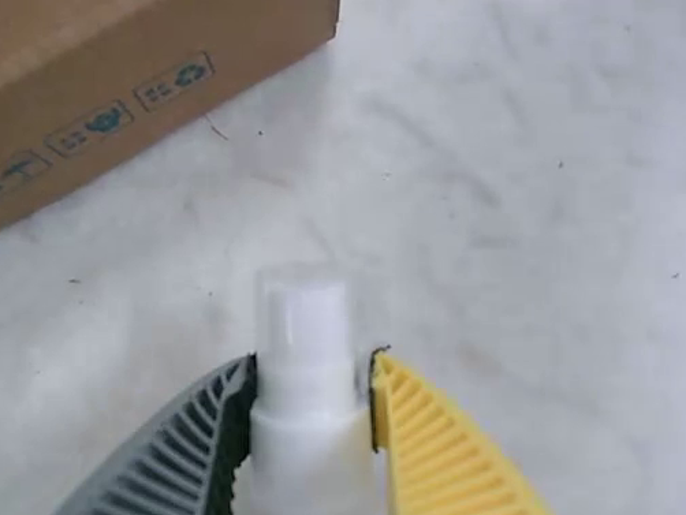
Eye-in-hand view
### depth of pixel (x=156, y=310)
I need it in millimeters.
171 mm

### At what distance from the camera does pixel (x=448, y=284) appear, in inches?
6.8 in

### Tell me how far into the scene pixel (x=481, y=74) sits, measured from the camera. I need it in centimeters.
18.3 cm

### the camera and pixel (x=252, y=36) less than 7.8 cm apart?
nope

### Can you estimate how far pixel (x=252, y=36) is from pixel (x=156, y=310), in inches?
3.1 in

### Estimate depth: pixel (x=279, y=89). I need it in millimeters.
187 mm

